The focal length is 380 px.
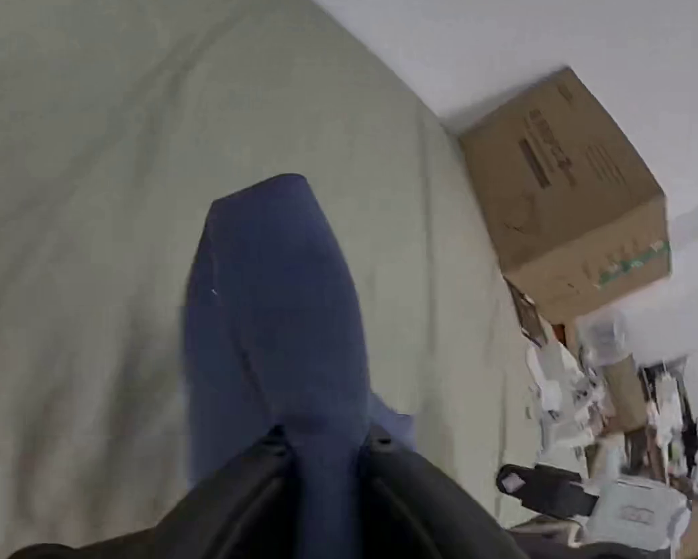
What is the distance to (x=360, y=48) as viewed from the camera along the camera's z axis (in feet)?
3.12

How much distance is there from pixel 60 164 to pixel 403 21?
1.01m

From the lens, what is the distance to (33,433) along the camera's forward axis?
167 millimetres

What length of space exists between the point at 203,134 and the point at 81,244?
0.634 feet

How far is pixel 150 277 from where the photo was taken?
0.27 m

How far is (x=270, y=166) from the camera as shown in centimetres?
43.3

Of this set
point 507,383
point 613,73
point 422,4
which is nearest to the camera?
point 507,383

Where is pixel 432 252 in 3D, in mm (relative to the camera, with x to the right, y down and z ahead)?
(149, -47, 671)

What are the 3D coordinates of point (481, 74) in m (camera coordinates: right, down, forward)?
(0.434, -0.649, 1.066)

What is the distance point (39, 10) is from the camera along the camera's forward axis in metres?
0.25

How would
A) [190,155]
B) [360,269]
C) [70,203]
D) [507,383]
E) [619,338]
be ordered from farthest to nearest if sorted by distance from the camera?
[619,338] → [507,383] → [360,269] → [190,155] → [70,203]

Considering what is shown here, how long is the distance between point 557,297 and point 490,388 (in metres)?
0.62

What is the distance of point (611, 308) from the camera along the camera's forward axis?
128.8 cm

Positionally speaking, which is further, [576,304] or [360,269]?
[576,304]

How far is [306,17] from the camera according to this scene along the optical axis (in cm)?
76.7

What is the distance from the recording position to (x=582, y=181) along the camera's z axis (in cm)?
88.7

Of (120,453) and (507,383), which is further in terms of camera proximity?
(507,383)

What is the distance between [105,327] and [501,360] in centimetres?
69.8

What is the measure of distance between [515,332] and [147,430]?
83.3 centimetres

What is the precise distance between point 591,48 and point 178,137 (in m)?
1.29

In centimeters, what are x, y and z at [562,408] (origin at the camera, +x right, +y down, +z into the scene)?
(54.2, 32.7, 84.0)

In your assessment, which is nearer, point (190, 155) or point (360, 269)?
point (190, 155)

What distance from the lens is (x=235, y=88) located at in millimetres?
444
